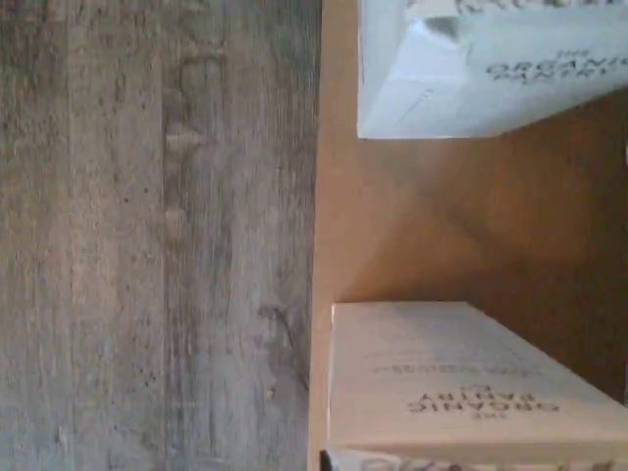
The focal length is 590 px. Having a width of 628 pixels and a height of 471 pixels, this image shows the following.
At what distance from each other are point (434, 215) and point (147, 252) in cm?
17.6

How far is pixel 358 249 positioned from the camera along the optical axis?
0.286 metres

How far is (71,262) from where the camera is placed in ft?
1.170

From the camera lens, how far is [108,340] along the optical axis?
36.0 cm

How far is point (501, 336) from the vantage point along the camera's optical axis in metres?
0.204

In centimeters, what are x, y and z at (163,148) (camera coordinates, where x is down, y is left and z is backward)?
(-5.8, 9.4, -35.2)

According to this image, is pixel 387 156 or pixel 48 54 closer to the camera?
pixel 387 156

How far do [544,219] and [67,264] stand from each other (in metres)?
0.270

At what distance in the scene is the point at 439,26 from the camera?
101 mm

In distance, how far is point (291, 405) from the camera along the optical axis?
0.366 metres

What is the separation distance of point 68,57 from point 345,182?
0.188 meters

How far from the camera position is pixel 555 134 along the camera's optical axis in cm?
27.9

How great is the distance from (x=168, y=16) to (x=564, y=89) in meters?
0.271

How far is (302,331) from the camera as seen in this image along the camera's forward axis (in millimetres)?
363

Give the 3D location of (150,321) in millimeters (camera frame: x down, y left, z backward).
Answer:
(46, 104, -360)

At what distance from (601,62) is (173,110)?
277mm

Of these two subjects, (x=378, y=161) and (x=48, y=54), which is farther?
(x=48, y=54)

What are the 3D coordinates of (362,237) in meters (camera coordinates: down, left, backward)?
(-0.004, -0.019, -0.286)

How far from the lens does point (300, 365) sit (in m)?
0.364

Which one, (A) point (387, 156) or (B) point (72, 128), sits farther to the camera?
(B) point (72, 128)

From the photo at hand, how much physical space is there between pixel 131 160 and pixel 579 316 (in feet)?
0.852
